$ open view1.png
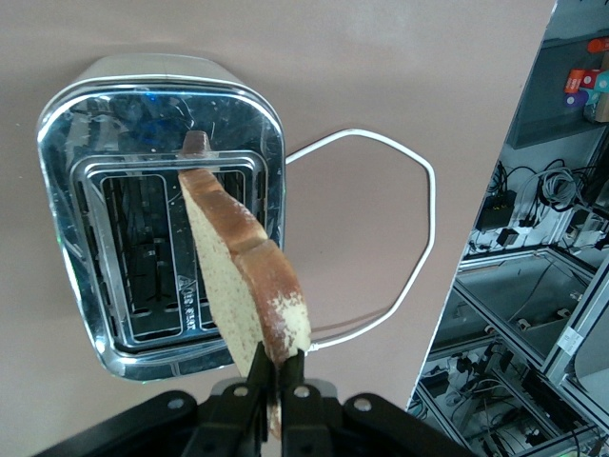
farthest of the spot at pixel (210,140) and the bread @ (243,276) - the spot at pixel (210,140)
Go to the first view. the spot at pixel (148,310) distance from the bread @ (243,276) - 0.187 m
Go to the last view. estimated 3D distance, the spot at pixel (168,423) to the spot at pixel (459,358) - 2.367 m
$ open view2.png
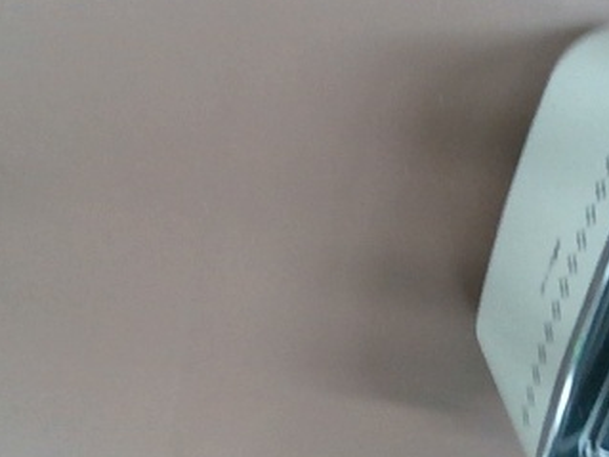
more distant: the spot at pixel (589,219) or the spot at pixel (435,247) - the spot at pixel (435,247)
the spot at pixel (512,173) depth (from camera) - 0.510 m
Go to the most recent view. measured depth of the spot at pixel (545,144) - 0.453 m
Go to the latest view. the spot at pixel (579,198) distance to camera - 0.390 m
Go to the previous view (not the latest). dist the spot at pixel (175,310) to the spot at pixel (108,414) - 0.386 m
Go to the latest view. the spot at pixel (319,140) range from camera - 0.501 m
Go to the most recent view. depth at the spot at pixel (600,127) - 0.382 m
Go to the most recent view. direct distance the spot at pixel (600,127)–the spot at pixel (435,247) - 0.171 m
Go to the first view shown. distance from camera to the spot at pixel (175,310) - 0.302 m
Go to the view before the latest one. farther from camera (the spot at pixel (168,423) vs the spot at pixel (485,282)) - the spot at pixel (485,282)
